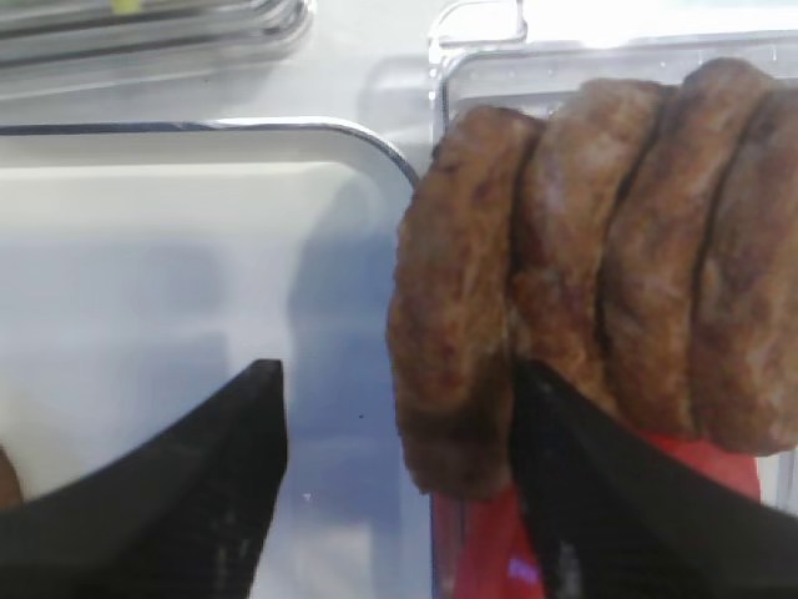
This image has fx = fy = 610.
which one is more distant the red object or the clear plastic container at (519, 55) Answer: The clear plastic container
